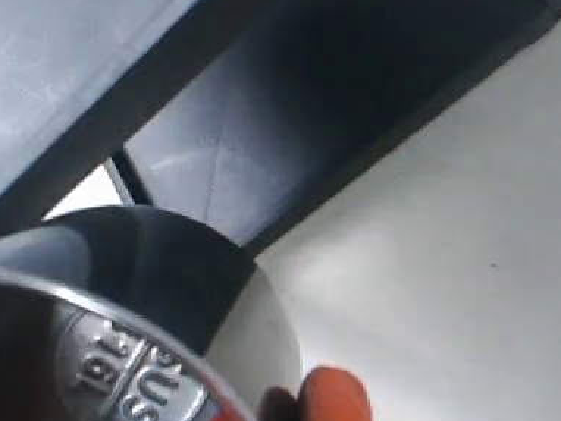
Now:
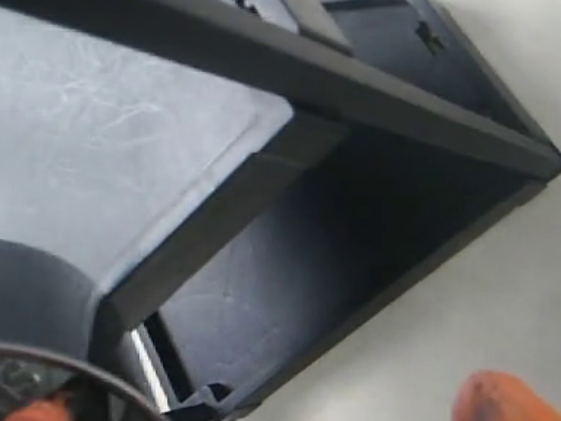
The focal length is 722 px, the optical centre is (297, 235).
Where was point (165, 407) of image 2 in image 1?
hidden
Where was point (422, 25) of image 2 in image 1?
out of view
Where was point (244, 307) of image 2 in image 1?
[238, 163]
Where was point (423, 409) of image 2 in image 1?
[421, 252]
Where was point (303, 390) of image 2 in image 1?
[295, 246]
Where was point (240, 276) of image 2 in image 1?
[233, 133]
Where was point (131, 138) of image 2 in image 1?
out of view
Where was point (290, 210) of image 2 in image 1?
[290, 63]
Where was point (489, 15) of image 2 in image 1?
out of view
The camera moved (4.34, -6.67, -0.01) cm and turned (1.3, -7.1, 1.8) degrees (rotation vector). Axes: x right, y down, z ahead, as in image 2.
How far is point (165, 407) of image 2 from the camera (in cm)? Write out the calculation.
Match in image 1: hidden, so can't triangulate
Depth by eye: about 40.4 cm
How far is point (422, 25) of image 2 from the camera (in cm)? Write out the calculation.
Match in image 1: out of view, so can't triangulate
Depth by eye: about 32.2 cm
